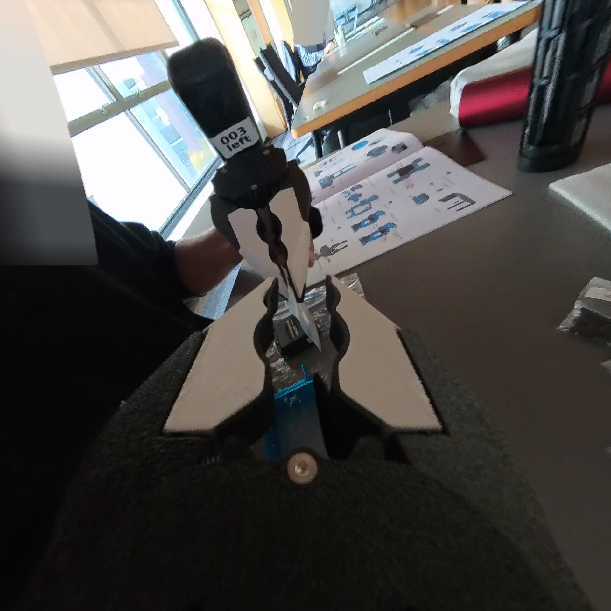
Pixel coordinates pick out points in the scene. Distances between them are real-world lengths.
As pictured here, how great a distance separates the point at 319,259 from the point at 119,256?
0.256m

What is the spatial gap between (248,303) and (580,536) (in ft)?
0.674

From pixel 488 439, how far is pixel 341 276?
284 mm

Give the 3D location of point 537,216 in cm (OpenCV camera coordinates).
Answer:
(24.1, -9.2, 26.6)

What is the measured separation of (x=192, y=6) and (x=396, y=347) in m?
5.340

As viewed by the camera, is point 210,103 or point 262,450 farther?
point 262,450

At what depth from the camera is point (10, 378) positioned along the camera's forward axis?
0.638 ft

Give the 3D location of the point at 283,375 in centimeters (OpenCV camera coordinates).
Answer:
(-2.4, 7.5, 27.3)

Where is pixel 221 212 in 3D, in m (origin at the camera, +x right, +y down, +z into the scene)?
(-0.074, -0.082, 0.226)

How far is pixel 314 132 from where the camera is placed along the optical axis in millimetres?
1345

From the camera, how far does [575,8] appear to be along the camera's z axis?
0.213 meters

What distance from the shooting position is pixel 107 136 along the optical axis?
213.0cm

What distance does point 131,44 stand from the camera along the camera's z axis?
2.120 meters

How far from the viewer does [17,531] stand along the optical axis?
0.173 meters

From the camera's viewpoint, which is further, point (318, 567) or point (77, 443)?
point (77, 443)

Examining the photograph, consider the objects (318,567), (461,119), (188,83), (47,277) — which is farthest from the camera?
(461,119)

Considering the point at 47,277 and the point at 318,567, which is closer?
the point at 318,567

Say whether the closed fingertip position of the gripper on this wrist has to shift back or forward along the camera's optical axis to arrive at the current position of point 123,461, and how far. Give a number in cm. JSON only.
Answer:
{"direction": "back", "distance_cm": 9.6}

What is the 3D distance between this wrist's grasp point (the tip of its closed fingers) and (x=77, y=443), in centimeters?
23.9

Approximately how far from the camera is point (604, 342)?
0.579 ft

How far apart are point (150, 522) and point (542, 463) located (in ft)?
0.685

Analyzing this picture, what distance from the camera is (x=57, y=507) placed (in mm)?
192

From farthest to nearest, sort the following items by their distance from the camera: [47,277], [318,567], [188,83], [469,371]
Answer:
[47,277], [469,371], [188,83], [318,567]

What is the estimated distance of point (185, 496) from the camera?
1.87 inches

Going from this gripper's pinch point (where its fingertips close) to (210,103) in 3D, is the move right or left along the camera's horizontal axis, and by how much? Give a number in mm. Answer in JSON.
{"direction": "left", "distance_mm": 67}

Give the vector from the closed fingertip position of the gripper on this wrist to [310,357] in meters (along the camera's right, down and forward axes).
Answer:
(0.006, 0.070, 0.121)

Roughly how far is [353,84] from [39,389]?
1.282m
